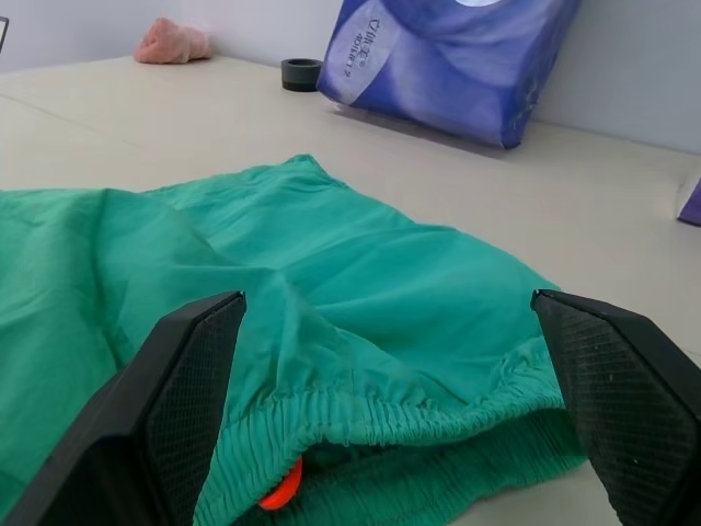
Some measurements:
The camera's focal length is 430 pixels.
Q: How wide should I open the fingers to get around the cloth @ (169, 43)?
A) 0.5 in
B) 1.2 in
C) 2.5 in
D) 0.3 in
A: C) 2.5 in
Q: What's the real length of the cloth @ (169, 43), longest dimension?
A) 2.0 in
B) 4.2 in
C) 1.0 in
A: B) 4.2 in
